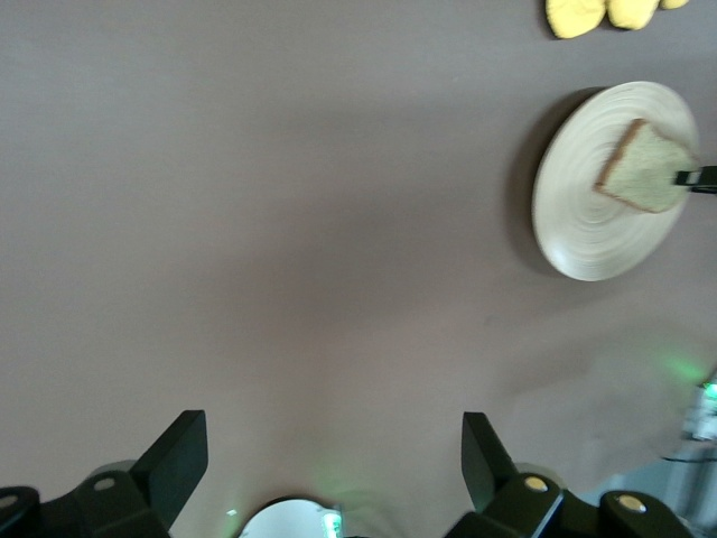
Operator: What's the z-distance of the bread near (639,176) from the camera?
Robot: 65.4 centimetres.
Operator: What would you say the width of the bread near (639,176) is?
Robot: 10.7 centimetres.
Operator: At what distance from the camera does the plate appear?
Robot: 70.0 centimetres.
